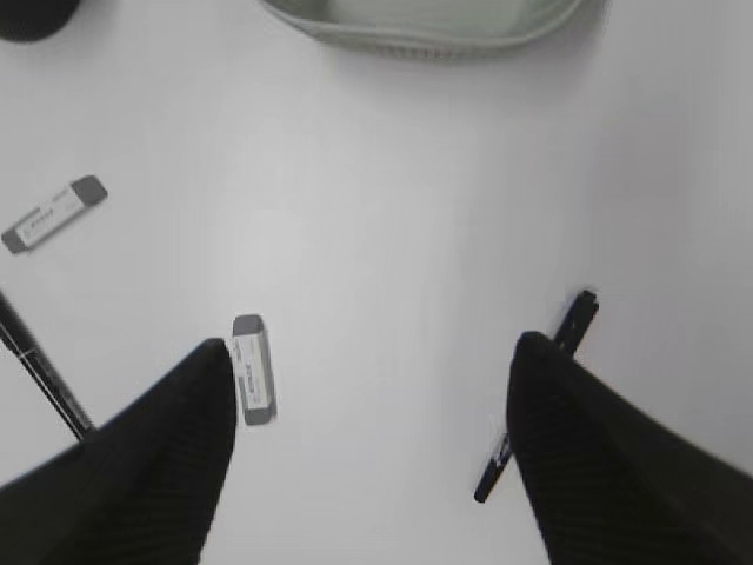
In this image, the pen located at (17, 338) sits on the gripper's left.
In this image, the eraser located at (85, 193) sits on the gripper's left.
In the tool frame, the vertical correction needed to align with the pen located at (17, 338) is 11.1 centimeters down.
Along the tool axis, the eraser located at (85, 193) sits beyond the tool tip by 21.9 centimeters.
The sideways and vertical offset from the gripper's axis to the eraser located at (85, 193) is 15.8 centimeters to the left and 2.8 centimeters down.
